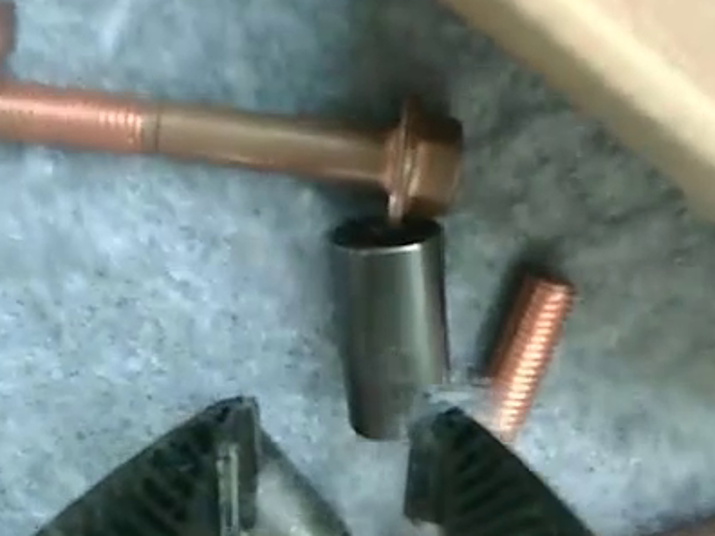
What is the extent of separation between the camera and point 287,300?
0.143 meters

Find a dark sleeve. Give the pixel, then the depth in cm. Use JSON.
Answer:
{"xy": [389, 323], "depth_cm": 12.8}

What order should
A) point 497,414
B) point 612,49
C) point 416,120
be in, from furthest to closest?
point 497,414, point 416,120, point 612,49

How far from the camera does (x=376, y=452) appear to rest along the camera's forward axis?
0.502 ft

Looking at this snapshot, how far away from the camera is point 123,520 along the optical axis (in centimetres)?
9.6

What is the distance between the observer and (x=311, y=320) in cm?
14.4

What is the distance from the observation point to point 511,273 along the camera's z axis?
5.61 inches

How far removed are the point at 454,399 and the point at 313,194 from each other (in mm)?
45

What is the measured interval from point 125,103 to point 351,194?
39 millimetres

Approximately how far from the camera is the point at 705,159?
3.27 inches

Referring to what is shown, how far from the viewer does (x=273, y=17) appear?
0.128 meters

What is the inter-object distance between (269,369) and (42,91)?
0.061 metres

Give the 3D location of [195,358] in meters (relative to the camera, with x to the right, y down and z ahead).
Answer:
(-0.029, 0.016, 0.146)

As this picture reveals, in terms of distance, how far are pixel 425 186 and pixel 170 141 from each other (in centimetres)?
4.0

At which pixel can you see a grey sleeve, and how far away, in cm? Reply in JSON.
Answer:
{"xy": [289, 531], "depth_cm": 15.0}

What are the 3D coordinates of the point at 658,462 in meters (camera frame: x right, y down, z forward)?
(0.056, 0.036, 0.155)

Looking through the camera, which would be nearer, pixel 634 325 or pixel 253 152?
pixel 253 152

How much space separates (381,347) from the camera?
0.424 ft
